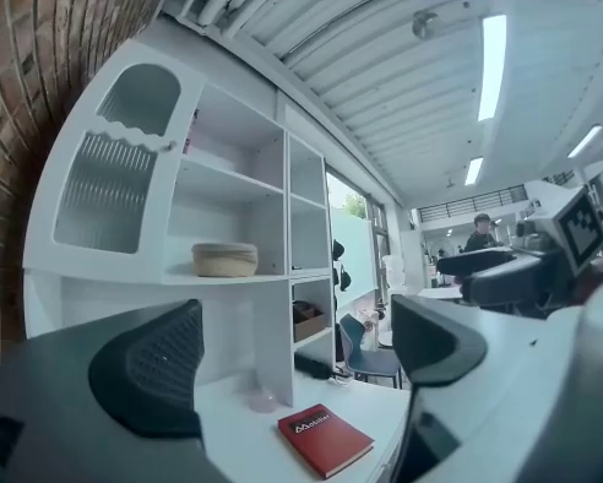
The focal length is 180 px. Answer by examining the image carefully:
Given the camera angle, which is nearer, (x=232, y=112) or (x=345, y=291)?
(x=232, y=112)

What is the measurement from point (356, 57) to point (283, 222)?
5.011ft

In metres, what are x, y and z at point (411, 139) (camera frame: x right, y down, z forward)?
(1.517, -1.367, 2.062)

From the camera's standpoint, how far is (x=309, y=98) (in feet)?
4.356

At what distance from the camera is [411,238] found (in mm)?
3493

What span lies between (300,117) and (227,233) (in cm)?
126.9

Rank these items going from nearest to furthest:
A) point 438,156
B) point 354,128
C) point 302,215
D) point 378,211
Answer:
point 302,215 < point 354,128 < point 438,156 < point 378,211

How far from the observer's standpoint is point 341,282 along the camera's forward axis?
2163 millimetres

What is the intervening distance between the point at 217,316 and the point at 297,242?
529mm

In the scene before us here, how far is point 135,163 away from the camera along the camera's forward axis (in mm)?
310

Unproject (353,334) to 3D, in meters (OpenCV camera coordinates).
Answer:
(0.486, 0.887, 1.659)

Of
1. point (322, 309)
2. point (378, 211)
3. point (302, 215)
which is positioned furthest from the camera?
point (378, 211)

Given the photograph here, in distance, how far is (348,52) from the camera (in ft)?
3.207

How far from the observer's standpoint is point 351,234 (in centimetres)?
253.5

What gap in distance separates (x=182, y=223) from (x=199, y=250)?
7.82 inches

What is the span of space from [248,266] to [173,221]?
0.323 metres

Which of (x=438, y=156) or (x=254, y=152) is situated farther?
(x=438, y=156)

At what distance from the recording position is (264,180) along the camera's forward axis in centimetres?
77.0

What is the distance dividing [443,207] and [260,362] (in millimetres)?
5177

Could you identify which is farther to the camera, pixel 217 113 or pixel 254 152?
pixel 254 152

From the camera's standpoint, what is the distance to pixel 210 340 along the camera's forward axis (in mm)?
719

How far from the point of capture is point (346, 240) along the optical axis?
2399mm

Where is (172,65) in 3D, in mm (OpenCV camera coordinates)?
(-394, -507, 332)
